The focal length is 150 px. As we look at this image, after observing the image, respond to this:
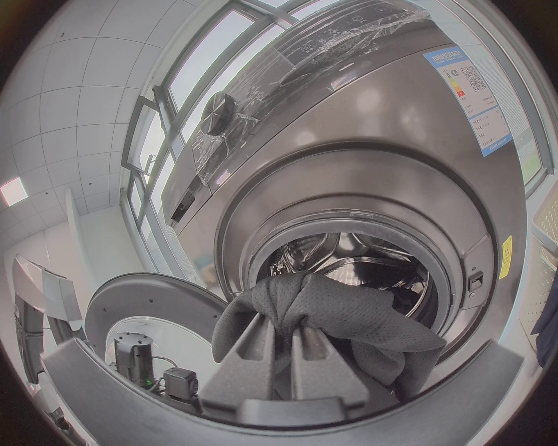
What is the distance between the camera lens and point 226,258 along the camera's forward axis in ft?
0.859

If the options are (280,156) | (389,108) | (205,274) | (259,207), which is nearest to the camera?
(389,108)

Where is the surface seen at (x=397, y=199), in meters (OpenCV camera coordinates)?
(0.113, -0.023, 0.121)

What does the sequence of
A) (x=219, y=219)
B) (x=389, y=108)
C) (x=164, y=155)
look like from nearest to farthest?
(x=389, y=108) → (x=219, y=219) → (x=164, y=155)

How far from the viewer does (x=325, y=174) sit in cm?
14.6

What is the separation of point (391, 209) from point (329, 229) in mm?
66

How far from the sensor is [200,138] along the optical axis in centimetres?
19.5

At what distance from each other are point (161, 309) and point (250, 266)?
0.198 m

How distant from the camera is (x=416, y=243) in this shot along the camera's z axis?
0.115 m

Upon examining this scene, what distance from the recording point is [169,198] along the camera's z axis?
0.281 meters

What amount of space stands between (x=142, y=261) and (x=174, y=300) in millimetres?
3844

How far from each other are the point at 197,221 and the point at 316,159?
22.8 centimetres

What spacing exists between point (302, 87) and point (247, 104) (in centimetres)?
6.3

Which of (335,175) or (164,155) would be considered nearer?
(335,175)

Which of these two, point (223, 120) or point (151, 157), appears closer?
point (223, 120)

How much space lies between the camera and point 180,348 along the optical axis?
0.206 m

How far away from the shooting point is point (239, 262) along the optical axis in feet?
0.823

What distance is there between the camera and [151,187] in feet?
6.422

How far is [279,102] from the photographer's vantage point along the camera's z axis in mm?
129

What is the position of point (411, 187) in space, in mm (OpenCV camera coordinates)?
(123, -33, 111)

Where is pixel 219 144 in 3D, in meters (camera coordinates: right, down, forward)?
(-0.077, -0.102, 0.173)

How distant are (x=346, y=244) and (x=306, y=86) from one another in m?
0.413

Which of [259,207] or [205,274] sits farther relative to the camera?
[205,274]
